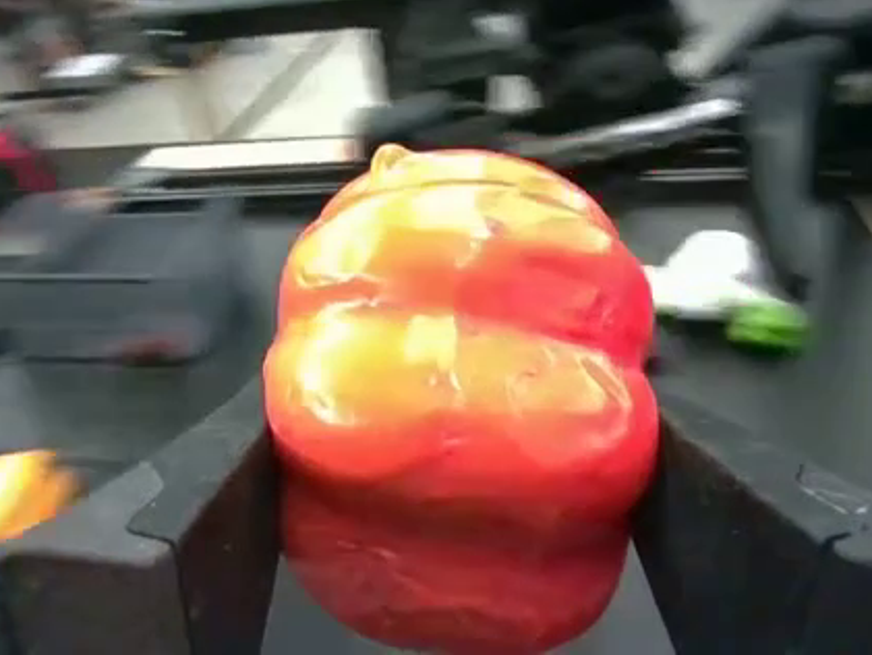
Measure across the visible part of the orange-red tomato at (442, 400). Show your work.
True span ≈ 5.1 cm
Edge pixels: (268, 400), (653, 400)
Span in pixels = 653 - 268 = 385 px
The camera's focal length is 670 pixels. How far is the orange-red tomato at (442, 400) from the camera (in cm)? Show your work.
Depth = focal length · true span / span in pixels = 670 · 5.1 / 385 = 8.9 cm
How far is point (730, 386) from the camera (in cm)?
41.2
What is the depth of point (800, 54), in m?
0.204
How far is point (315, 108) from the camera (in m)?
3.509
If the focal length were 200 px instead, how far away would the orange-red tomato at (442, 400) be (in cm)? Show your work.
Depth = focal length · true span / span in pixels = 200 · 5.1 / 385 = 2.6 cm
